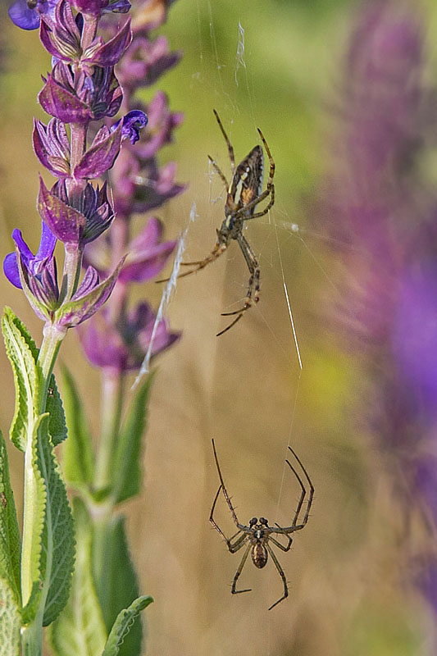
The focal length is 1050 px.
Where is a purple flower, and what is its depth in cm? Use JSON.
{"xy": [124, 339], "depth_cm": 19.9}
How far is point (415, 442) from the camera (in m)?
0.23
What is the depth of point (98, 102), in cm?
13.3
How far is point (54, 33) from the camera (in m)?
0.13
